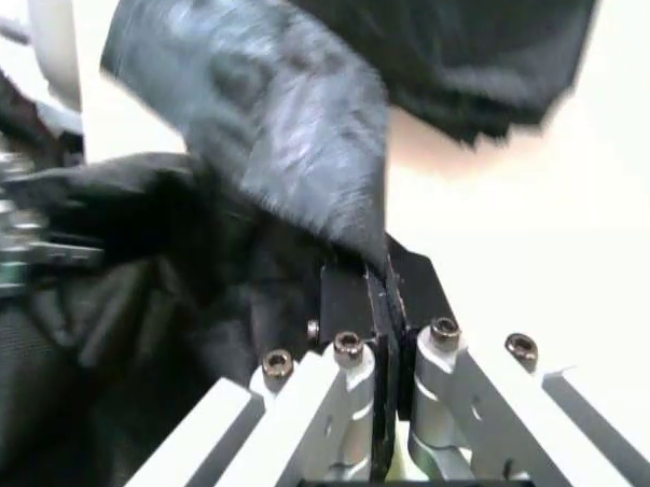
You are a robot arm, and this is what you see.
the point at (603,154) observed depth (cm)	35.2
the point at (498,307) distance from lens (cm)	44.0
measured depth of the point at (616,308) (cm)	38.4
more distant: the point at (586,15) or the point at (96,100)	point at (96,100)
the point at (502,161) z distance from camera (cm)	39.6
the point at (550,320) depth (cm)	41.7
